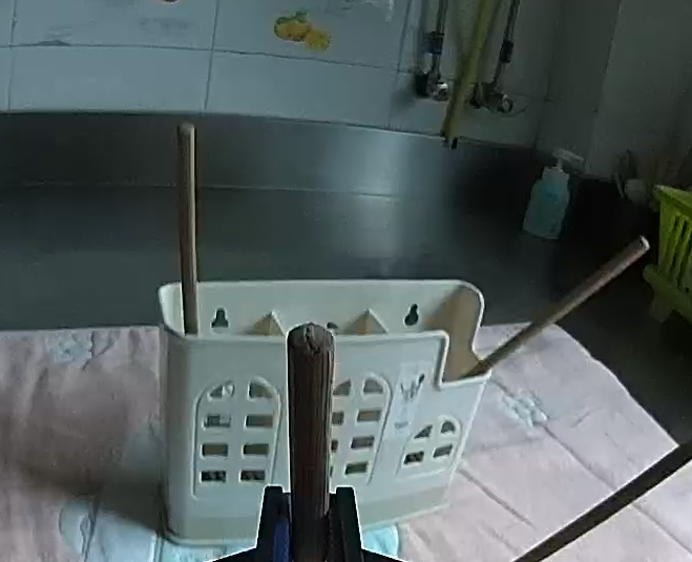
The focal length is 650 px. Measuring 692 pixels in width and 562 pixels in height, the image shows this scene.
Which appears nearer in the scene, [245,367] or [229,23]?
[245,367]

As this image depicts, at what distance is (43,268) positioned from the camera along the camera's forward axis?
68.9 cm

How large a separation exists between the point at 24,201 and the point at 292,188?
0.460 metres

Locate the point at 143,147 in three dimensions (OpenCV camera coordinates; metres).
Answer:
(-0.331, -0.225, 1.022)

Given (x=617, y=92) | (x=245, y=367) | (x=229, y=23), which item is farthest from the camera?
(x=617, y=92)

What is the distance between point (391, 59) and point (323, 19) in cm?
14.4

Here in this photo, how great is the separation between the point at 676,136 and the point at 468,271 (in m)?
0.633

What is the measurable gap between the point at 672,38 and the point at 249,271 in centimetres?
93.0

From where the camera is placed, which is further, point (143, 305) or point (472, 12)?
point (472, 12)

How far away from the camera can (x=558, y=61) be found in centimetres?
118.0

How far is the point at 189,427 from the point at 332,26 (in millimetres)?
898

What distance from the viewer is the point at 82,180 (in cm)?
100.4

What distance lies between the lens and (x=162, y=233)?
0.842 metres

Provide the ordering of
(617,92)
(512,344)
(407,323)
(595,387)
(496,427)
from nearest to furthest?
(512,344), (407,323), (496,427), (595,387), (617,92)

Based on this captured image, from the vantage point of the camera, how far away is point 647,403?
24.86 inches

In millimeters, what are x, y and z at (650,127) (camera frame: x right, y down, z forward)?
(596, -310, 1151)

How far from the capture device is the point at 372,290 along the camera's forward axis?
39.5cm

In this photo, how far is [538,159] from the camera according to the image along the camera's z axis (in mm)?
1241

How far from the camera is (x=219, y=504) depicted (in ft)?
1.150

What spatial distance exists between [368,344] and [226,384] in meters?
0.075

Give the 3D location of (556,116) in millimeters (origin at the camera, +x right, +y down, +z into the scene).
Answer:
(412, -328, 1202)

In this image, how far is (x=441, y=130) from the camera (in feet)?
3.937
